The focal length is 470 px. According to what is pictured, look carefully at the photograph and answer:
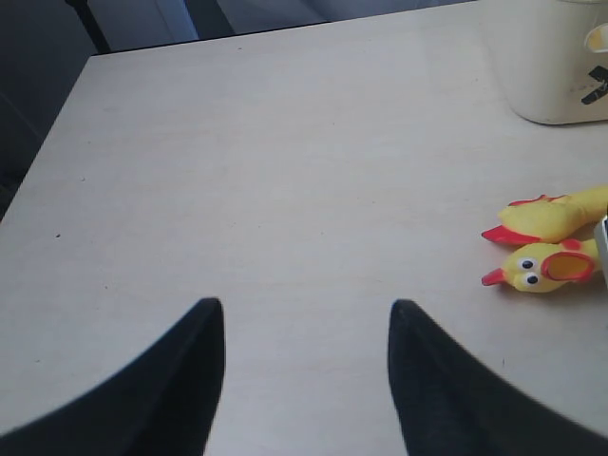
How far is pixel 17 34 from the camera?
3.683ft

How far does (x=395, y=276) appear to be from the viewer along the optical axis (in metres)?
0.407

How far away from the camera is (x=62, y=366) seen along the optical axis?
0.413 meters

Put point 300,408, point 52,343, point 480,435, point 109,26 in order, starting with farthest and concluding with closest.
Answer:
point 109,26
point 52,343
point 300,408
point 480,435

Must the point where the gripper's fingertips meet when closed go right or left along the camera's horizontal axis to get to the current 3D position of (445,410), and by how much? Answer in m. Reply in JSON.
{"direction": "right", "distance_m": 0.022}

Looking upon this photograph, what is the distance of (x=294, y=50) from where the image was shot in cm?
64.2

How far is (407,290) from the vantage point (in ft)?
1.303

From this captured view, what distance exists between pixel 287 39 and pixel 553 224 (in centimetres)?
44.3

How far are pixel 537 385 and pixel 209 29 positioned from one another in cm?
95.1

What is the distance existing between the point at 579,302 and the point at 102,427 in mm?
388

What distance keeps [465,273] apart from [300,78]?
0.333 metres

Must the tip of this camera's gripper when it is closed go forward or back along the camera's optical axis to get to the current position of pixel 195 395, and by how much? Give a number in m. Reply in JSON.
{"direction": "back", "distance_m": 0.026}

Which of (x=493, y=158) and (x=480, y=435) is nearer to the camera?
(x=480, y=435)

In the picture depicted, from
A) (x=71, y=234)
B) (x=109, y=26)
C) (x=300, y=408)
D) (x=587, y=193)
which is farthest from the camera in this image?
(x=109, y=26)

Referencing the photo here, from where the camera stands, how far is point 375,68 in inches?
23.07

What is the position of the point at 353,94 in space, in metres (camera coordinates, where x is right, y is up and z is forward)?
(0.061, 0.135, 0.565)

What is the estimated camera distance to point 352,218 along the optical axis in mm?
453

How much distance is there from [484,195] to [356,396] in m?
0.220

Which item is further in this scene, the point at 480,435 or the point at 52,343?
the point at 52,343

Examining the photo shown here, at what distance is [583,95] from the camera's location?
0.436 metres

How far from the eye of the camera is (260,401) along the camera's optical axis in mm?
363

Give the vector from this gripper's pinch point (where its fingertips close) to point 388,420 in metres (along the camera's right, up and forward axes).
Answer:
(0.059, -0.122, 0.219)

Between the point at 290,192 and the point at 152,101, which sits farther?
the point at 152,101

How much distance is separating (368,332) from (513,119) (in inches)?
11.01

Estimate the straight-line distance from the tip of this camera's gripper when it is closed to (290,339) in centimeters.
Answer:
28.1

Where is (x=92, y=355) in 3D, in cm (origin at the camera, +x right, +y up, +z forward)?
(-18.4, -13.1, 41.3)

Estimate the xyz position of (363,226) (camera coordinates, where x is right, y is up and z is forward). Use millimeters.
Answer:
(57, -19, 445)
